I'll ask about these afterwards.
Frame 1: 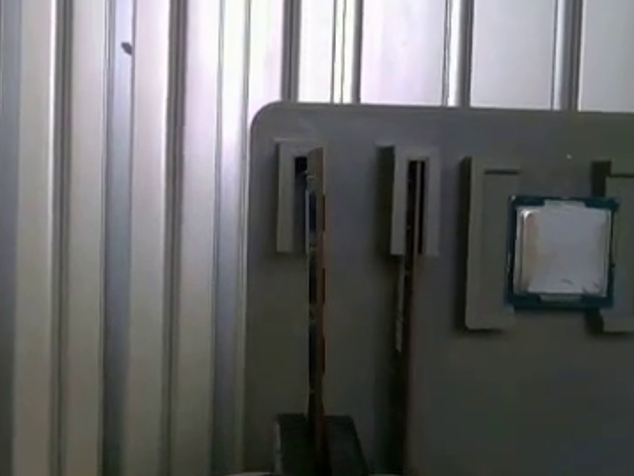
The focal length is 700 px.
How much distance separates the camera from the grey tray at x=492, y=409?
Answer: about 0.25 metres
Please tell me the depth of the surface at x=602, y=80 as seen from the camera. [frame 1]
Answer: about 0.26 metres
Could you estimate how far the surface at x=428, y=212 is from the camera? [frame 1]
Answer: about 0.22 metres
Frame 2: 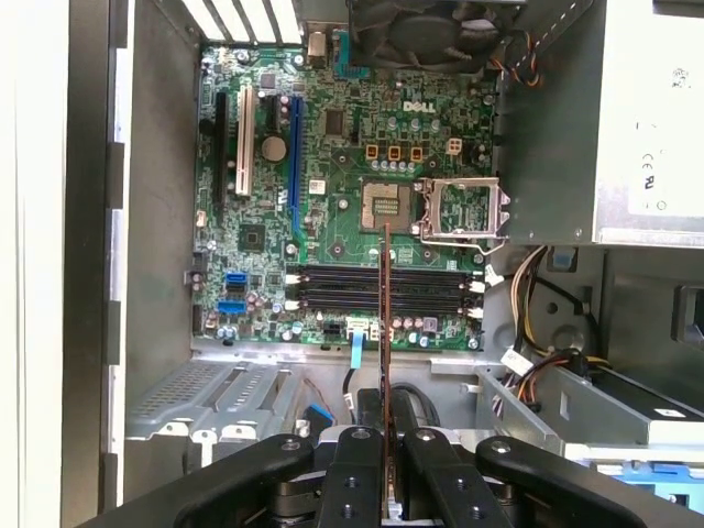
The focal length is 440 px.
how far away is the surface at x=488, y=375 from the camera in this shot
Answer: about 0.35 metres
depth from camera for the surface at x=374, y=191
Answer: about 0.36 metres
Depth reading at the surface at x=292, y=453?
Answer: about 0.11 metres
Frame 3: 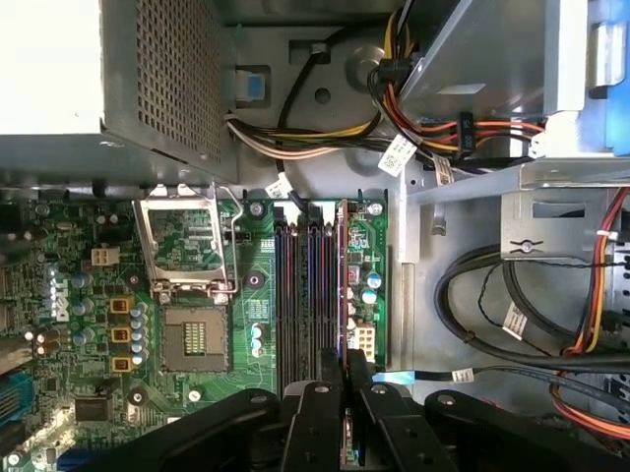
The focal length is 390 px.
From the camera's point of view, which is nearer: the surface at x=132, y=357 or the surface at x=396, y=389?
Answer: the surface at x=396, y=389
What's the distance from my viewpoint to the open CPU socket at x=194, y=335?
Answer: about 0.24 metres
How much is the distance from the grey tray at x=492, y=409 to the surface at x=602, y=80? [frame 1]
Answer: about 0.12 metres
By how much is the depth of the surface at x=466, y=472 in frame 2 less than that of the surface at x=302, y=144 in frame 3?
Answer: 0.14 metres
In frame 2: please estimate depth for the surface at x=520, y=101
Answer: about 0.33 metres
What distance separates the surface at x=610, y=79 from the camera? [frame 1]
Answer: about 0.26 metres
